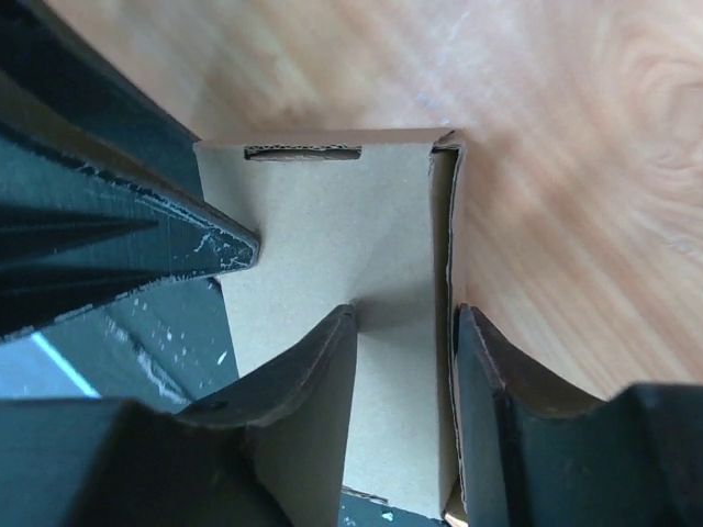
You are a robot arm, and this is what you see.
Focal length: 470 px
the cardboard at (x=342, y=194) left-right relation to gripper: Left
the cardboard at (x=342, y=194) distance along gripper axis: 2.0 cm
